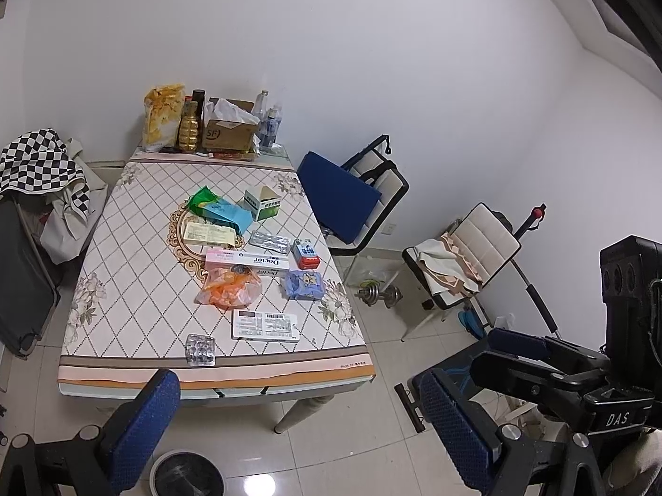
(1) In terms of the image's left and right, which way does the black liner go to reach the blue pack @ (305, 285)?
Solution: right
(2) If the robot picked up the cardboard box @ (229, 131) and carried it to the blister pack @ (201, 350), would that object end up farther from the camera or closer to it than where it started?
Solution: closer
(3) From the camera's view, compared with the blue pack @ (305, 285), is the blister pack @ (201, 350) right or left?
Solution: left
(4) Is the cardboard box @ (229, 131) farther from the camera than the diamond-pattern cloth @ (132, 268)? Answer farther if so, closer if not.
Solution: farther
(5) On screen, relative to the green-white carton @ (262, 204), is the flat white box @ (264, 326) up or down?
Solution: down
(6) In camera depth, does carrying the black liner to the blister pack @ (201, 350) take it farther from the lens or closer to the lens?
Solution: closer
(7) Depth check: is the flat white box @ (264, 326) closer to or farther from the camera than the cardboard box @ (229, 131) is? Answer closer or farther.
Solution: closer
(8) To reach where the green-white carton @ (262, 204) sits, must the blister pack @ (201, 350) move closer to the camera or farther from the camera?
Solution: farther
